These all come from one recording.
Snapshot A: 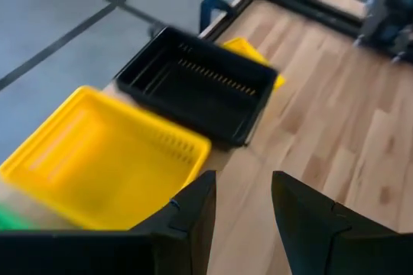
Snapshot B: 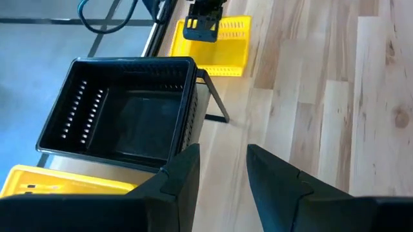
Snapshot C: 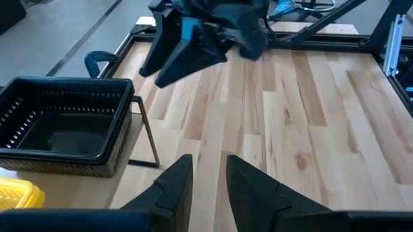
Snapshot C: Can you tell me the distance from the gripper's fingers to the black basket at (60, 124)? It measures 27.4 cm.
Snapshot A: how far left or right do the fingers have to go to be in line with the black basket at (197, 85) Roughly 5.1 cm left.
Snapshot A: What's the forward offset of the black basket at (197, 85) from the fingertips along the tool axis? Estimated 25.5 cm.
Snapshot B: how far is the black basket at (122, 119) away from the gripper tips Looks like 20.4 cm.
